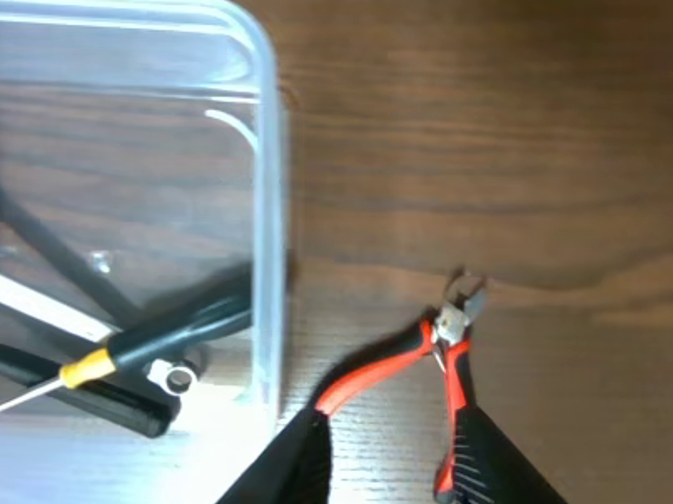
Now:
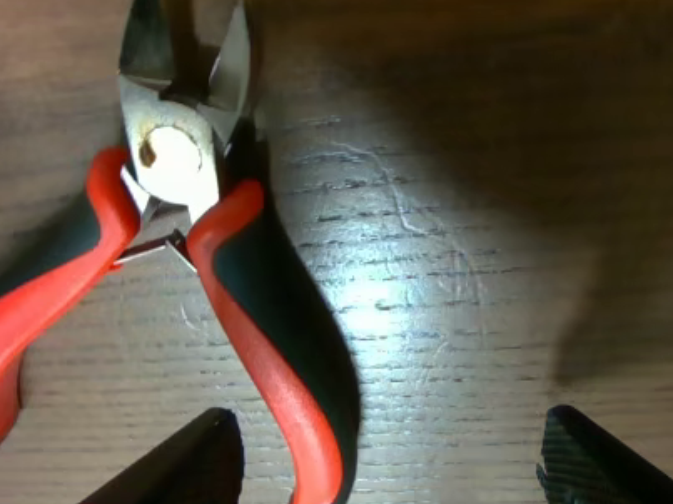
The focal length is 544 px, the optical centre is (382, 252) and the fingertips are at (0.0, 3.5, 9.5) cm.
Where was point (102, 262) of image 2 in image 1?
[418, 355]
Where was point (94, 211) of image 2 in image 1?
[420, 336]
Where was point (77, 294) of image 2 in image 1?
[406, 365]
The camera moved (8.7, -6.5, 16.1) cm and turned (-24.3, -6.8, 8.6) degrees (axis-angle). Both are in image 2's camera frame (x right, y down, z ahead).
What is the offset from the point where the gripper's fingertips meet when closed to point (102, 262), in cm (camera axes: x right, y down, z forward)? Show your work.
In image 1: (418, 355)
Lens distortion: small
Corrected for the turn = (418, 355) rotated by (24.3, 6.8, -8.6) degrees = (483, 109)
Parallax in x = 483 - 102 = 381 px
Pixels from centre = 483 - 382 = 101 px
Depth = (focal length * move right - pixels from centre * move ahead) / parallax = (544 * 8.7 - 101 * 16.1) / 381 = (4732.8 - 1626.1) / 381 = 3106.7 / 381 = 8.2 cm
Right of the camera = (x - centre x) * depth / focal length = (102 - 382) * 8.2 / 544 = -4.2 cm
Down from the camera = (y - centre y) * depth / focal length = (262 - 252) * 8.2 / 544 = 0.2 cm
Offset = (right, down, depth) - fingertips = (-4.2, 0.2, 8.2) - (0.0, 3.5, 9.5) = (-4.2, -3.3, -1.3) cm
If I closed now, would that point be between the fingertips? no
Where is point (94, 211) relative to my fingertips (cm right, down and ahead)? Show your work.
In image 1: (420, 336)
Lens distortion: small
Corrected for the turn = (420, 336) rotated by (24.3, 6.8, -8.6) degrees = (483, 89)
Parallax in x = 483 - 94 = 389 px
Pixels from centre = 483 - 382 = 101 px
Depth = (focal length * move right - pixels from centre * move ahead) / parallax = (544 * 8.7 - 101 * 16.1) / 389 = (4732.8 - 1626.1) / 389 = 3106.7 / 389 = 8.0 cm
Right of the camera = (x - centre x) * depth / focal length = (94 - 382) * 8.0 / 544 = -4.2 cm
Down from the camera = (y - centre y) * depth / focal length = (211 - 252) * 8.0 / 544 = -0.6 cm
Offset = (right, down, depth) - fingertips = (-4.2, -0.6, 8.0) - (0.0, 3.5, 9.5) = (-4.2, -4.1, -1.5) cm
If I closed now, would that point be between the fingertips? no
